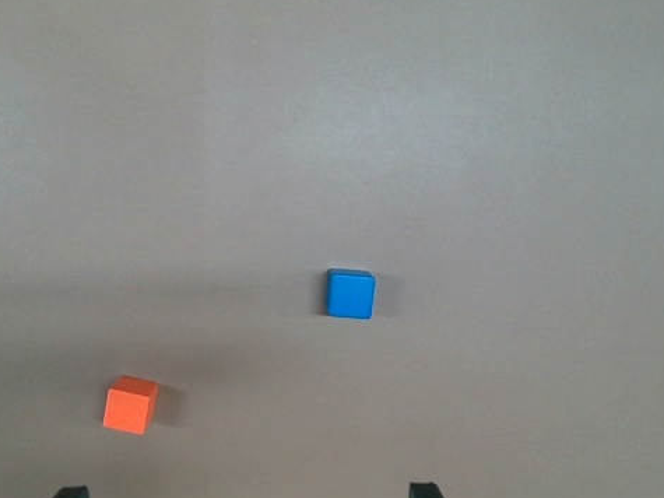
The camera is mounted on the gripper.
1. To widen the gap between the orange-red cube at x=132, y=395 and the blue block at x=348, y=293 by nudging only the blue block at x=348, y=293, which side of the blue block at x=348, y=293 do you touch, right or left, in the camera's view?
left
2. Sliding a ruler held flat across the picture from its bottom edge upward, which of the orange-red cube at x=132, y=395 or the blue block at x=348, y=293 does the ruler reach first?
the orange-red cube
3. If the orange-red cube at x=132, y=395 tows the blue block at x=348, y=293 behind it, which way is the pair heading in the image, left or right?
left
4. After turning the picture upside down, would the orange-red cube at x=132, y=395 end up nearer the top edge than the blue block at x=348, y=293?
yes
